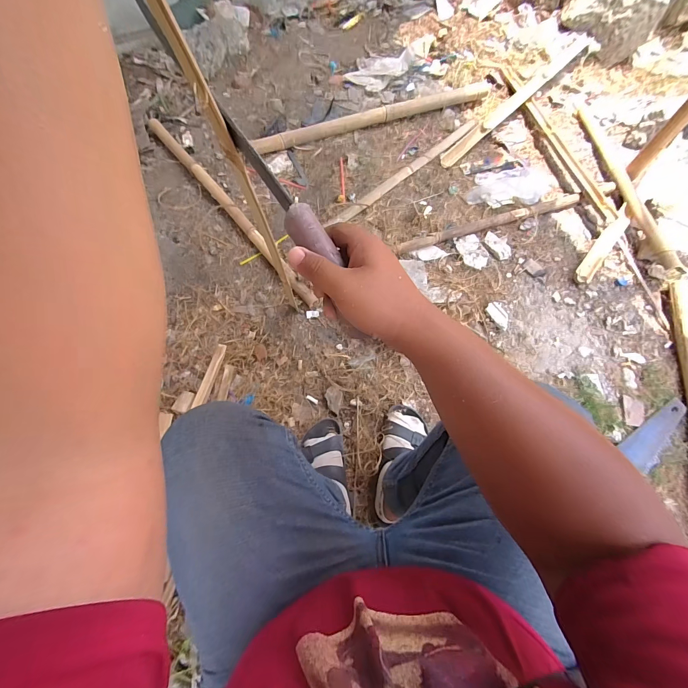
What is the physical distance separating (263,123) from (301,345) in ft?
2.738

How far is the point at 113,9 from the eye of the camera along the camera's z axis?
124.6cm

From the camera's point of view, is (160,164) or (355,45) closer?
(160,164)

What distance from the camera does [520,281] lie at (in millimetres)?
928

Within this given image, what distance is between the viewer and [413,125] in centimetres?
116.6

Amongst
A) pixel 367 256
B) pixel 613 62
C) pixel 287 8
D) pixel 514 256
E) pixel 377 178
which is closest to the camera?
pixel 367 256

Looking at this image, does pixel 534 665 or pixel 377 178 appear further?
pixel 377 178

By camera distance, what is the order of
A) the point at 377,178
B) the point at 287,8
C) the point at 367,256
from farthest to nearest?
1. the point at 287,8
2. the point at 377,178
3. the point at 367,256

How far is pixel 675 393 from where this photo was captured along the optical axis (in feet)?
2.588

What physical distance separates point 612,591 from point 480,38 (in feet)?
6.050

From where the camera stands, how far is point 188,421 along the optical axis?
1.353 ft

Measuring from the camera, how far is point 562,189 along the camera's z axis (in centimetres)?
107.6

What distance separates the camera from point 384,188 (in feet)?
3.455

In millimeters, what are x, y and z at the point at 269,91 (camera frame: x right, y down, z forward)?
(-276, -939, 1219)

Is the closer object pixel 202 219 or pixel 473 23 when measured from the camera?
pixel 202 219

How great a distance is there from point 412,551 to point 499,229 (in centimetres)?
92.6

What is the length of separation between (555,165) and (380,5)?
106.0 cm

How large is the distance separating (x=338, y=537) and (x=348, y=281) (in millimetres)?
320

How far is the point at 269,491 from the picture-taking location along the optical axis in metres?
0.393

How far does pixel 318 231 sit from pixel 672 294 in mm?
1096

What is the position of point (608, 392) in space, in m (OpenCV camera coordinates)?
(0.635, 0.117, 0.786)

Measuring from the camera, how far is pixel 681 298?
88.6 cm

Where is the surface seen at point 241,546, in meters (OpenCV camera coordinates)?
(-0.115, 0.226, 0.366)
